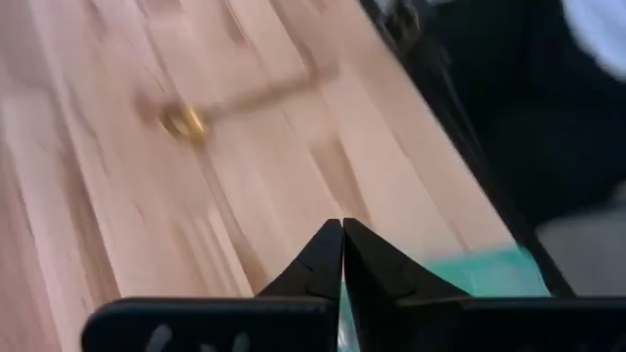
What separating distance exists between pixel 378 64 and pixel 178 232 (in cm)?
24.8

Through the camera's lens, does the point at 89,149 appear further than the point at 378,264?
Yes

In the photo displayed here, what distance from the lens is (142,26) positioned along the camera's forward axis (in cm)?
30.8

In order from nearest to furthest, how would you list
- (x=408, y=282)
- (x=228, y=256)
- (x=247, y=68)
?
(x=408, y=282) < (x=228, y=256) < (x=247, y=68)

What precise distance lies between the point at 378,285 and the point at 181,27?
334 millimetres

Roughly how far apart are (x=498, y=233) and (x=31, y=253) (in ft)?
1.236

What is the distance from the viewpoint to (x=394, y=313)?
58 mm

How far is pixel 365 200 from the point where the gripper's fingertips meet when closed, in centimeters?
17.0

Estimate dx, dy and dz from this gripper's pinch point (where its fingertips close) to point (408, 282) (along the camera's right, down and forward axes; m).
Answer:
(0.008, 0.002, -0.047)

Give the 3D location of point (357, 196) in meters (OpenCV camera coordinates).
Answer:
(0.037, 0.015, 0.276)

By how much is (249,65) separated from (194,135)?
9.0cm

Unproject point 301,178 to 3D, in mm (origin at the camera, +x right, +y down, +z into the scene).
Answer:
(-12, 0, 276)

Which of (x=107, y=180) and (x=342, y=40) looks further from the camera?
(x=342, y=40)

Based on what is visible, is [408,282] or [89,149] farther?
[89,149]

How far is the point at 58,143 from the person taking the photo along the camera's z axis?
26.1 centimetres

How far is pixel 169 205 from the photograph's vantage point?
0.838 feet

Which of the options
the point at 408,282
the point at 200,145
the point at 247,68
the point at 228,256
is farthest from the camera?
the point at 247,68

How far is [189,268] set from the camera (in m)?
0.242

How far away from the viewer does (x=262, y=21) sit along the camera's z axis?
327mm

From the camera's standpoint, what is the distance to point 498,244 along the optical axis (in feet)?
0.910

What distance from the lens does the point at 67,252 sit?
236mm

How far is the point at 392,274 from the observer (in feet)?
0.218

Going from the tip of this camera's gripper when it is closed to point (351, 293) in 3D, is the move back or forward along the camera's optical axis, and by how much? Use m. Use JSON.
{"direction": "back", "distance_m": 0.020}

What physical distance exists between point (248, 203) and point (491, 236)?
0.214 m

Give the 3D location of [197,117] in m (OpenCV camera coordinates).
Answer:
(-0.106, -0.055, 0.283)

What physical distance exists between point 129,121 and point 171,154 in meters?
0.049

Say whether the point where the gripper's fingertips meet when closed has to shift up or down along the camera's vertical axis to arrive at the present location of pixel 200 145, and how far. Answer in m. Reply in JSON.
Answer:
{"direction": "up", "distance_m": 0.048}
